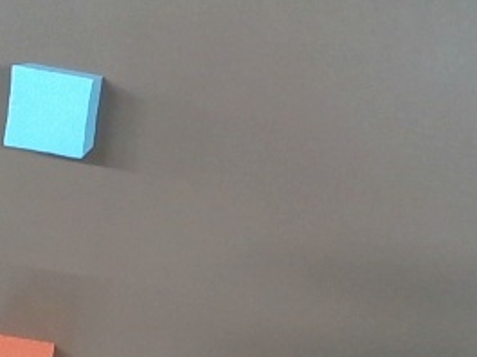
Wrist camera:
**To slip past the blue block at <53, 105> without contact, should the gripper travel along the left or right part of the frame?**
right

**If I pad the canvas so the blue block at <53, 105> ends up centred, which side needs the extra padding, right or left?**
left

